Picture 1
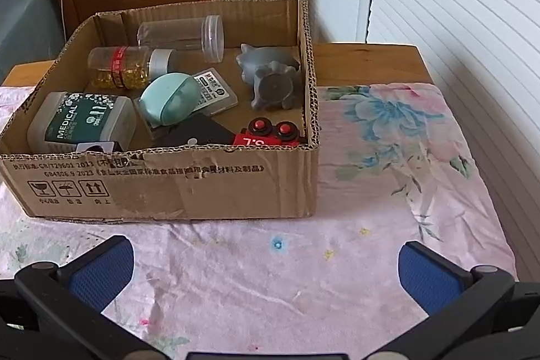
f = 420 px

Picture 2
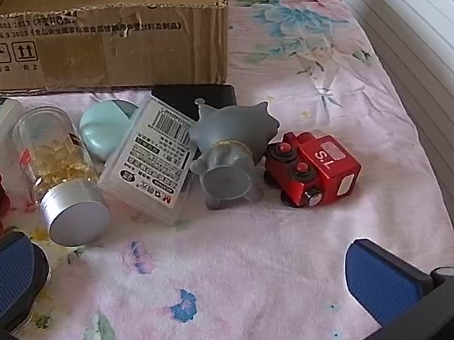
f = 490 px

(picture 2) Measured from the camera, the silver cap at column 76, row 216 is 273 mm away.
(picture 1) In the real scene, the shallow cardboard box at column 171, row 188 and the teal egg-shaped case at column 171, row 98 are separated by 96 mm, point to point.
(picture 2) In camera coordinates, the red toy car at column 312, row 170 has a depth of 304 mm.
